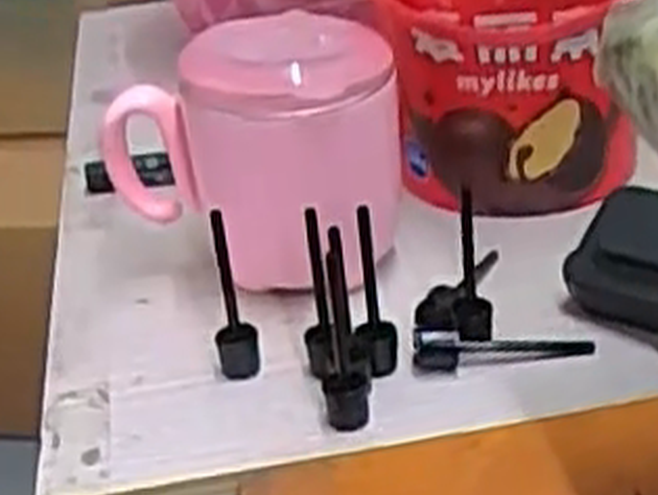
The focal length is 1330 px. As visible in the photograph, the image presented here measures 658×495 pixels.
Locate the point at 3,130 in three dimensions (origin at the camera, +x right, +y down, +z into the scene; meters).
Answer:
(-0.399, -0.144, 1.683)

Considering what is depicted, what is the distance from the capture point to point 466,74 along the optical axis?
0.520 m

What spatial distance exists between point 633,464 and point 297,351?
135 mm

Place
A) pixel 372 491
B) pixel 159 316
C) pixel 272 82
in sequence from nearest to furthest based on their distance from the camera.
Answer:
pixel 372 491 → pixel 272 82 → pixel 159 316

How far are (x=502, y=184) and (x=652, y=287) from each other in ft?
0.339

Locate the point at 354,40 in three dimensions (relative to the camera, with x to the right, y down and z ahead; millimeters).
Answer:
(9, -73, 475)

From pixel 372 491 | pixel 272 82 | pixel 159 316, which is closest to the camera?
pixel 372 491

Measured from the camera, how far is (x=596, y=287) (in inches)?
18.71

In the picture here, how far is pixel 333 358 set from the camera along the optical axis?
0.457m

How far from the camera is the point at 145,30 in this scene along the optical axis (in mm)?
765

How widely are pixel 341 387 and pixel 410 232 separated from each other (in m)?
0.129

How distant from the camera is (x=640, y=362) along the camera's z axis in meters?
0.454

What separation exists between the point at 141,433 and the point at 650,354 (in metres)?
0.178

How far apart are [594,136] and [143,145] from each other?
0.206m

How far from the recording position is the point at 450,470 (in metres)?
0.414

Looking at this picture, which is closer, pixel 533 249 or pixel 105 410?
pixel 105 410

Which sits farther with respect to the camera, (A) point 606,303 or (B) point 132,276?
(B) point 132,276

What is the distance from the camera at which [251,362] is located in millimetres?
476

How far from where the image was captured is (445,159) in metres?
0.547

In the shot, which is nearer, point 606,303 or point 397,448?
point 397,448

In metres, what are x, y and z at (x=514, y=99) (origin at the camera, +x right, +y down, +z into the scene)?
(0.073, -0.059, 0.522)

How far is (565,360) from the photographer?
1.501 ft

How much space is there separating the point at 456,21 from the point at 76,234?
0.613ft
